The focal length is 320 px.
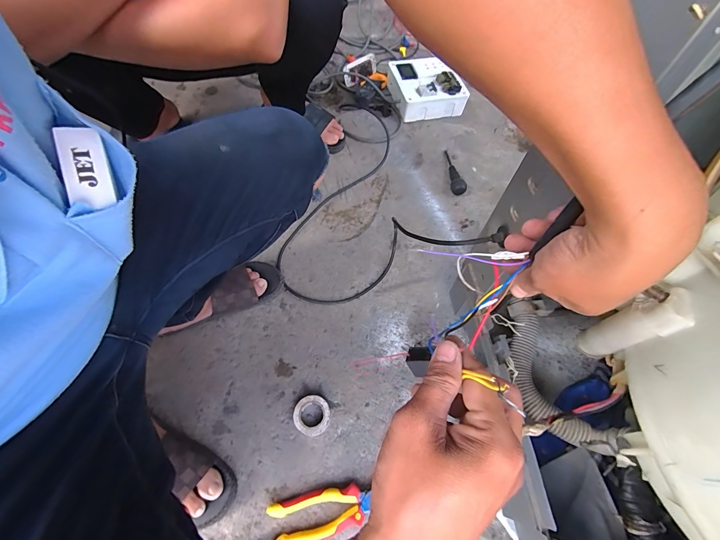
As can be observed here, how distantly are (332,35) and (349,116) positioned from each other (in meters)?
0.399

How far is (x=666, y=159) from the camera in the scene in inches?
6.13

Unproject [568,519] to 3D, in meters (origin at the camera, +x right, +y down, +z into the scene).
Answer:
(0.309, 0.371, 0.482)

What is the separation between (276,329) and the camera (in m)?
0.622

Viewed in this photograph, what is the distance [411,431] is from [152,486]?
0.248 metres

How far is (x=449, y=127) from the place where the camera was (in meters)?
0.934

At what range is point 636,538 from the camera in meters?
0.374

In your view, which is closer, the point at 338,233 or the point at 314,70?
the point at 314,70

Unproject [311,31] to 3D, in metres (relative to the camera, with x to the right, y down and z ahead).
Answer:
(-0.081, -0.396, 0.534)

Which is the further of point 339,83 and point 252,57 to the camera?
point 339,83

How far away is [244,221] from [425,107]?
0.708 metres

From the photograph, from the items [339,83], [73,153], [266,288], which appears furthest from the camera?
[339,83]

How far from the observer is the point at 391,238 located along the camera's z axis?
2.376 ft

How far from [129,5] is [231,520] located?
679mm

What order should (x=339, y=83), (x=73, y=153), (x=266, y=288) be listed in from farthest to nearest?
(x=339, y=83)
(x=266, y=288)
(x=73, y=153)

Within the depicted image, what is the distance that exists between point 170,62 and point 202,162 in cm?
15.5

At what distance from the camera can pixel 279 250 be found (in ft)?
2.319

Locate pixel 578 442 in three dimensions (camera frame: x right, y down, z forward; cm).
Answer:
(31.2, 24.6, 46.3)

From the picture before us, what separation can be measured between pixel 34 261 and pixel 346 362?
18.95 inches

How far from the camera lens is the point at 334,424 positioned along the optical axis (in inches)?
21.50

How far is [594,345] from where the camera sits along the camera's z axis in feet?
1.214

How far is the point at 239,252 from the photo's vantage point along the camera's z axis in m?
0.431

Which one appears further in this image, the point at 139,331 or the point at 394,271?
the point at 394,271
